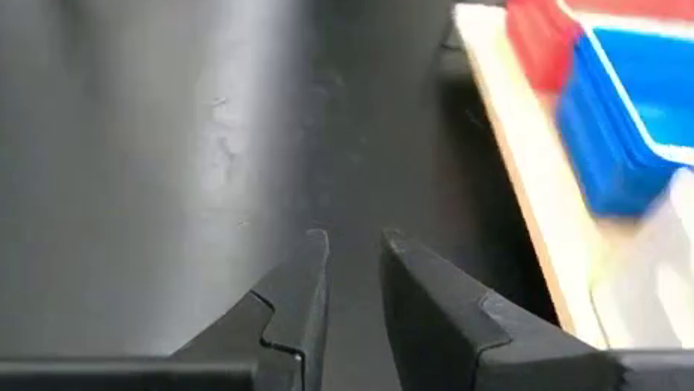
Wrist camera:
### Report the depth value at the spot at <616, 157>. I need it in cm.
28.3

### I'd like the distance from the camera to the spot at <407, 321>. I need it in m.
0.088

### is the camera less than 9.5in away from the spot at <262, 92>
no

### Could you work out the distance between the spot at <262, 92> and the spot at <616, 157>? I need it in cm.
25.5

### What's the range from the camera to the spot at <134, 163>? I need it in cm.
33.5

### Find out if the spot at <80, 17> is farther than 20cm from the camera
yes

